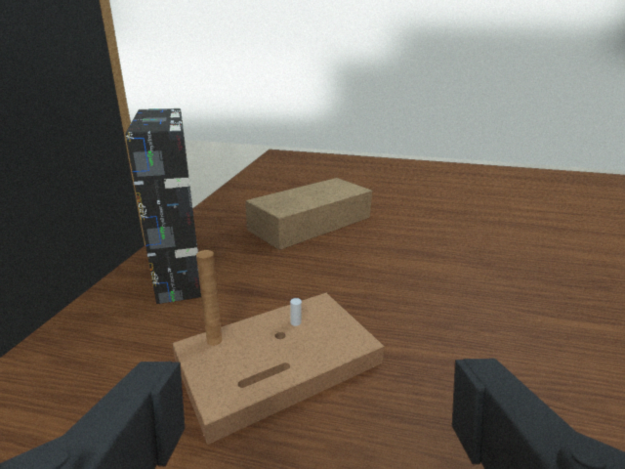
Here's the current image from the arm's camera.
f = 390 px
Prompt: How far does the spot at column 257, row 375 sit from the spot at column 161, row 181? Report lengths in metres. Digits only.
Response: 0.147

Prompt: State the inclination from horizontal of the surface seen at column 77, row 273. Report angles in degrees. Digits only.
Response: 90

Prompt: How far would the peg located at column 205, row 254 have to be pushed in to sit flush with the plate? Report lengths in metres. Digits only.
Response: 0.064

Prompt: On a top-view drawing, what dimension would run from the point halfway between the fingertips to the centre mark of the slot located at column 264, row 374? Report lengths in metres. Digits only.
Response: 0.098

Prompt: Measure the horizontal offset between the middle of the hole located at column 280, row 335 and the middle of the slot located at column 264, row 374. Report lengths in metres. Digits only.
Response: 0.035

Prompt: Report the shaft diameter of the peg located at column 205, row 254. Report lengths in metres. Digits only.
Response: 0.010

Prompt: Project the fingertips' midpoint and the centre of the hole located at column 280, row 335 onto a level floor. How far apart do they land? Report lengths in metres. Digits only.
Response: 0.131

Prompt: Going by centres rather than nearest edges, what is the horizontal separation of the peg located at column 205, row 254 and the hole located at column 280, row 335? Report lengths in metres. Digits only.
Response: 0.043

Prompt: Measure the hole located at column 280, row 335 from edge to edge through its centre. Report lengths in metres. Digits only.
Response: 0.007

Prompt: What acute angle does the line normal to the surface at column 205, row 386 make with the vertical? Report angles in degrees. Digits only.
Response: 0

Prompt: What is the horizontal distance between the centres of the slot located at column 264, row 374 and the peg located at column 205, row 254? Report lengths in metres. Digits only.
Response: 0.046

